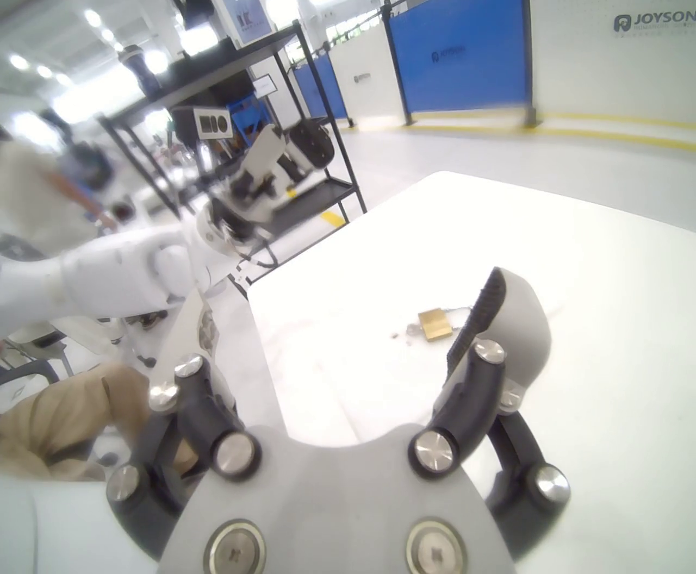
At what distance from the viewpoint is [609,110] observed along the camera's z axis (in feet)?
5.044

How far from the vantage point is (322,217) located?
7.279 feet

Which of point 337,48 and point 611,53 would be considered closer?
point 611,53

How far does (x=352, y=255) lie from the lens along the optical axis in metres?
0.564

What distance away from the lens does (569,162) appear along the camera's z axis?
1480mm

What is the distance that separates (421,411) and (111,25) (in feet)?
20.067

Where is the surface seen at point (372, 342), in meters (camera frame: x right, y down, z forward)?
(0.041, 0.098, 0.384)

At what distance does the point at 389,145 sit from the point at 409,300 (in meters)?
2.940

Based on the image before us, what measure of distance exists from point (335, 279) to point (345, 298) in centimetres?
6.5

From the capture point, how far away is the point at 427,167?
2.144 metres

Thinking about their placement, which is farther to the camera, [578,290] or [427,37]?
[427,37]

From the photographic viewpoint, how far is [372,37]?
8.995ft

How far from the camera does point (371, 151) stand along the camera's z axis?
3.038 meters

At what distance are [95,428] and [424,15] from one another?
334.5 centimetres

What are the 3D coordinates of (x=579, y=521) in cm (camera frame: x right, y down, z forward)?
(19.1, 20.0, 18.7)

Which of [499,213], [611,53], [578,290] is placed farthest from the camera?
[611,53]

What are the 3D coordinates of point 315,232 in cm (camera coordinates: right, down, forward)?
(-23.6, -34.0, 209.0)

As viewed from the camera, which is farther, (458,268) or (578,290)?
(458,268)

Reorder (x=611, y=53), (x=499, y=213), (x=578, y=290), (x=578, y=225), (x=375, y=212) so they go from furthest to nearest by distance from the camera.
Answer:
(x=611, y=53)
(x=375, y=212)
(x=499, y=213)
(x=578, y=225)
(x=578, y=290)

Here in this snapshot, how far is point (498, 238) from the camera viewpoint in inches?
17.20

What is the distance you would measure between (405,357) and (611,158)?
74.28 inches

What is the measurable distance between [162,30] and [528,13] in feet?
16.054

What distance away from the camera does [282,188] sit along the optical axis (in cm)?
29.9
